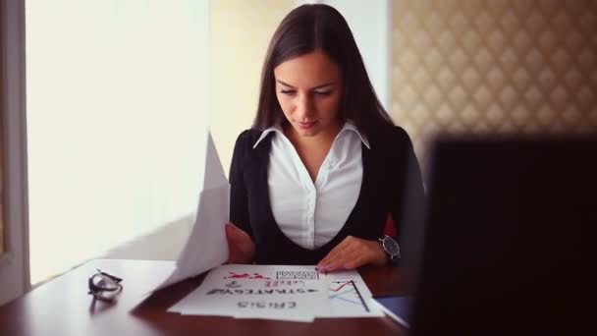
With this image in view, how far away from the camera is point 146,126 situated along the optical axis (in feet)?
9.12

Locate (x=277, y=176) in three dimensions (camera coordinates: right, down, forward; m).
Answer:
(-0.06, 0.02, 1.50)

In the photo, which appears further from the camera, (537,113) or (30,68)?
(537,113)

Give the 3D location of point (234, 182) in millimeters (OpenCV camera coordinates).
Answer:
(-198, 44, 1535)

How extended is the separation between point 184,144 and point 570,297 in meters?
2.95

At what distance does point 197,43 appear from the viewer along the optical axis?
3.40 meters

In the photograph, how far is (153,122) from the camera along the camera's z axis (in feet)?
9.35

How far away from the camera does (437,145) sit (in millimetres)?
344

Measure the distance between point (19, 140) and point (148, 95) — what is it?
954mm

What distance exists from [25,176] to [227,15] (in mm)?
2141

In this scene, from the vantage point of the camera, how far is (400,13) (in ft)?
12.1

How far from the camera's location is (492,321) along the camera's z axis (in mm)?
381

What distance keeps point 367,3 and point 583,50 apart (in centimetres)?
170

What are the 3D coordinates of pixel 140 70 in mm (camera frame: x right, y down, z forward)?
(-851, -528, 2699)

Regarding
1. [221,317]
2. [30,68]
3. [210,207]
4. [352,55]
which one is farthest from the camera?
[30,68]

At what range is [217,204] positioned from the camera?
3.36 feet

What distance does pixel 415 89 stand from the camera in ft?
12.3

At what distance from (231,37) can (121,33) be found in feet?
4.19

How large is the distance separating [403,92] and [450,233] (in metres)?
3.49

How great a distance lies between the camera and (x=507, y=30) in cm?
374

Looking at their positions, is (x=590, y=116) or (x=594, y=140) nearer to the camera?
(x=594, y=140)

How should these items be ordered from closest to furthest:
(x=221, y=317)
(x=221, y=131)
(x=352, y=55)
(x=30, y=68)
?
(x=221, y=317), (x=352, y=55), (x=30, y=68), (x=221, y=131)

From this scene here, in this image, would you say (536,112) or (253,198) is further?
(536,112)
